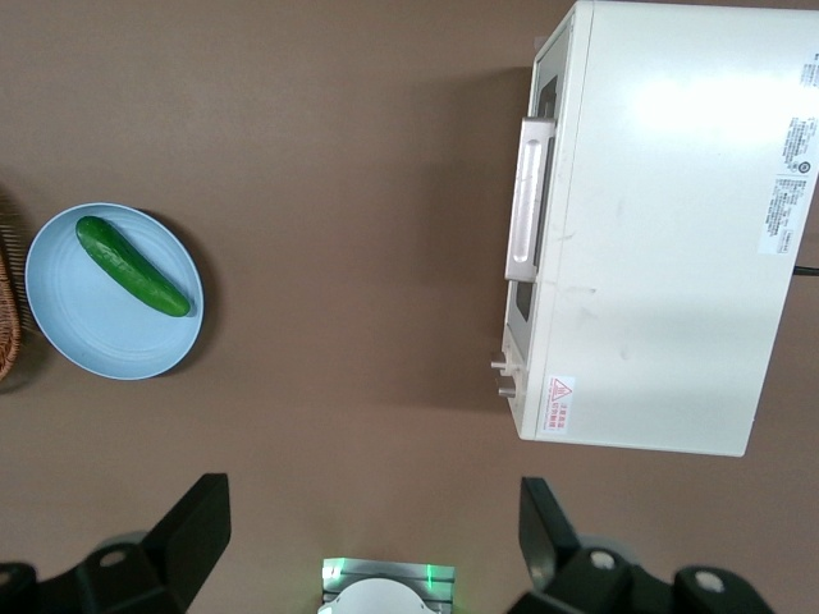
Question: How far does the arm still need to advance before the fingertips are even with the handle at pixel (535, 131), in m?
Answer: 0.263m along the approach axis.

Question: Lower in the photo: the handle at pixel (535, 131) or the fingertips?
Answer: In the photo, the fingertips appear lower than the handle at pixel (535, 131).

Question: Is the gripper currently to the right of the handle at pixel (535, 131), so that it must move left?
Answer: no

